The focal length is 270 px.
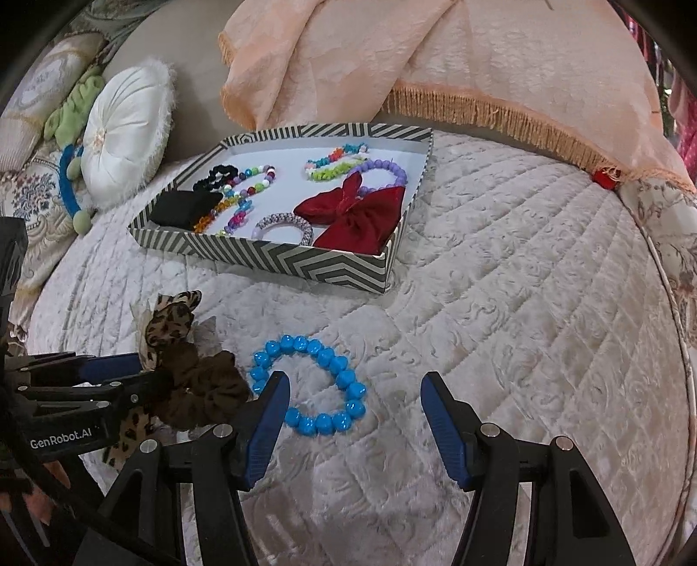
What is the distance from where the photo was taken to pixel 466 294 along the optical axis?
168 mm

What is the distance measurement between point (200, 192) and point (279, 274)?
0.169m

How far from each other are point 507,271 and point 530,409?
10.1 cm

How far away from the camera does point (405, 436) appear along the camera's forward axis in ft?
0.407

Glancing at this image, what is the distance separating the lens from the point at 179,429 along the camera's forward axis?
0.438 feet

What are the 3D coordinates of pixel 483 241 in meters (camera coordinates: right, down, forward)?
(0.107, -0.055, 0.193)

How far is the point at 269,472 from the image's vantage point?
0.389 feet

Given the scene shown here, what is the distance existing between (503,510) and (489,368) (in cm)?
10.6

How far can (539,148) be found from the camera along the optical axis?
0.940 ft

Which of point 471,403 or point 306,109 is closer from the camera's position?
point 471,403

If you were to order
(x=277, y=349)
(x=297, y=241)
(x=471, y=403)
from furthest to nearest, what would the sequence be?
(x=297, y=241)
(x=277, y=349)
(x=471, y=403)

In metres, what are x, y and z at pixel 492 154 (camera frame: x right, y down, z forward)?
(0.189, -0.207, 0.278)

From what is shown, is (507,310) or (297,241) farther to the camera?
(297,241)

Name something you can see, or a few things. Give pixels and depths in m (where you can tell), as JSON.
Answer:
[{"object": "striped tray", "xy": [279, 261], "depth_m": 0.181}, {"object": "red bow", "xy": [357, 213], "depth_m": 0.191}, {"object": "black pouch", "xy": [183, 209], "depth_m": 0.245}, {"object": "blue bead bracelet", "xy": [309, 383]}, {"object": "quilted bedspread", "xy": [501, 305], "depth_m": 0.160}]

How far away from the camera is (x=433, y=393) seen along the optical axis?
101 mm

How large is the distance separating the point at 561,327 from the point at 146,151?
27.02 inches

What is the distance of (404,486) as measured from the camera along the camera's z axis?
4.29 inches

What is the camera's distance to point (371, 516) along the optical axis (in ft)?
0.333
